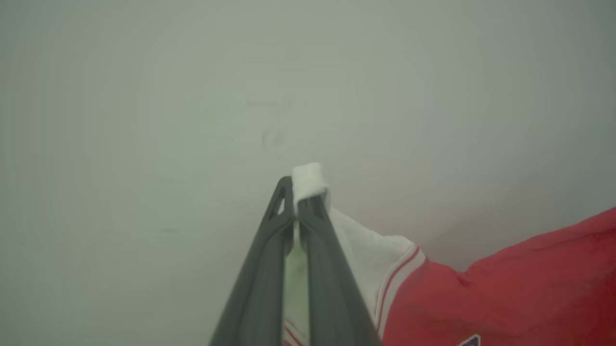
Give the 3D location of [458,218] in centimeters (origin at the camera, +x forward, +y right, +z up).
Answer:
(28.9, 18.8, -6.7)

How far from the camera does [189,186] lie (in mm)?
249

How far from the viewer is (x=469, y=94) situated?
24.7 cm

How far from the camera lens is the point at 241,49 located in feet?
0.712

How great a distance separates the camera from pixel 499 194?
0.284 metres

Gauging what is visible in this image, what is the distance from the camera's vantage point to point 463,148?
262 mm

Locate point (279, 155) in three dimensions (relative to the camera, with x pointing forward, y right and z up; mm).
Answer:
(248, -29, 9)

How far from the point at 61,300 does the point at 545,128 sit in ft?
2.062

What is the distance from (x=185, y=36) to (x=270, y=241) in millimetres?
220

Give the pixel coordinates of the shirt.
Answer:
(529, 279)

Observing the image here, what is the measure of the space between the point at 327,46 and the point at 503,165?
0.247 metres

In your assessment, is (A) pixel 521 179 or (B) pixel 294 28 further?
(A) pixel 521 179

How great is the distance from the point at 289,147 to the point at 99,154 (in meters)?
0.192

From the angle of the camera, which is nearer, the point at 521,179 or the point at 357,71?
the point at 357,71

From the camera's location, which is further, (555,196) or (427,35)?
(555,196)

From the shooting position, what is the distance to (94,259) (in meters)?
0.266

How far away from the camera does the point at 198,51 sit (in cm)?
21.4

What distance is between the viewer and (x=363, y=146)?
25.2 centimetres
